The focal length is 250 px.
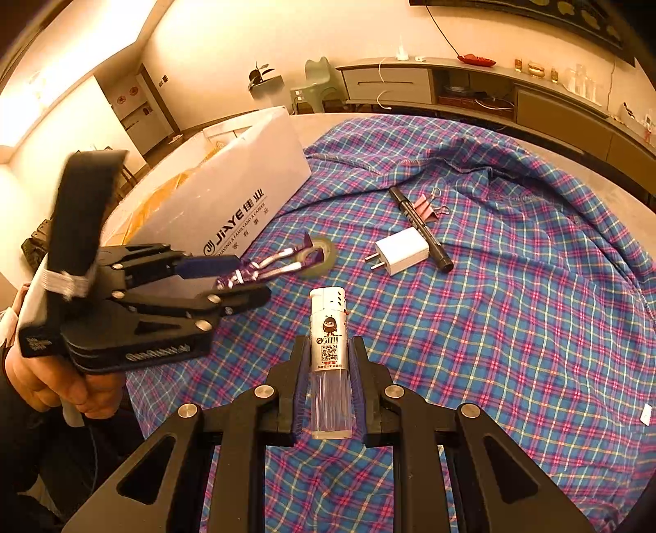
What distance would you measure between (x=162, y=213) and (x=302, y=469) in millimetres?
241

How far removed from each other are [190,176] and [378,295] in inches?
8.34

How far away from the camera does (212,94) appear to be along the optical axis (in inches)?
100.81

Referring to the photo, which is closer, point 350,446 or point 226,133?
point 350,446

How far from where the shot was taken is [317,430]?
0.097 metres

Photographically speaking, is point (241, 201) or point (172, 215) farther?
point (241, 201)

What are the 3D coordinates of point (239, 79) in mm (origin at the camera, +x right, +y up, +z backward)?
(-1029, 2328, -2139)

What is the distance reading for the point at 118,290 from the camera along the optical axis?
0.372ft

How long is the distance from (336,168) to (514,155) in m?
0.254

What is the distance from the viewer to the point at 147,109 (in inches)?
131.26

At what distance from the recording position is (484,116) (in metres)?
0.951

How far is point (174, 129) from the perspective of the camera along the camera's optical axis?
149.71 inches

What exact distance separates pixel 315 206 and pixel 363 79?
1.497 metres

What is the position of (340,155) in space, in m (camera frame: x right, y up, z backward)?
(0.022, 0.198, -0.373)

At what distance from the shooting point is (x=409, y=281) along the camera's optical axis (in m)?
0.217

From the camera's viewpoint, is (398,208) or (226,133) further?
(226,133)

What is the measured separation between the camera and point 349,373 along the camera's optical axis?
111 millimetres

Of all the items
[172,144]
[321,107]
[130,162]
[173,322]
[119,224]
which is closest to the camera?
[173,322]

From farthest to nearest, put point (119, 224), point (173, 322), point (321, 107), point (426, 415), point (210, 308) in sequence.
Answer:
point (321, 107) > point (119, 224) > point (210, 308) > point (173, 322) > point (426, 415)

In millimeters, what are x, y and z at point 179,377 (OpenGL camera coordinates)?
(-160, -108, -223)

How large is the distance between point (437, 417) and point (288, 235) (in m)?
0.265

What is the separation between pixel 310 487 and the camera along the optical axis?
0.423ft

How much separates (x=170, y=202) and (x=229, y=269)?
9.0 centimetres
